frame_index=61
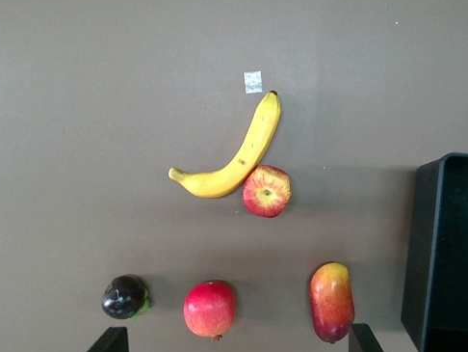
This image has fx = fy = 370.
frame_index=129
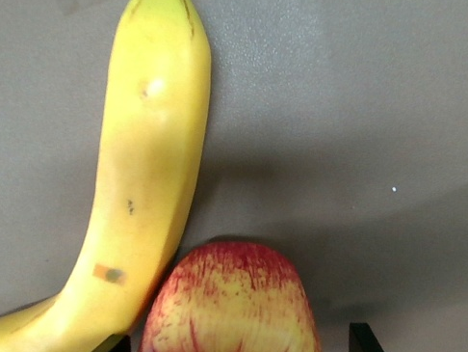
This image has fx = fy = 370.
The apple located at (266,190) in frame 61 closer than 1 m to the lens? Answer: Yes.
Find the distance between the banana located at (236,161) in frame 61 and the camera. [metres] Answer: 0.521
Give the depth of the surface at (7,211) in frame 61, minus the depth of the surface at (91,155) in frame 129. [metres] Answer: 0.434
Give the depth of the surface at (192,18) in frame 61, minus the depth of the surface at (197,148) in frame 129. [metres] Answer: 0.386
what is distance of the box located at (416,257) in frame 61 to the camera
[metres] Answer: 0.490
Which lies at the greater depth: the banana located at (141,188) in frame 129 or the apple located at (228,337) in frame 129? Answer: banana
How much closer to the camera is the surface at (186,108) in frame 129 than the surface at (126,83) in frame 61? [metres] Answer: 0.420
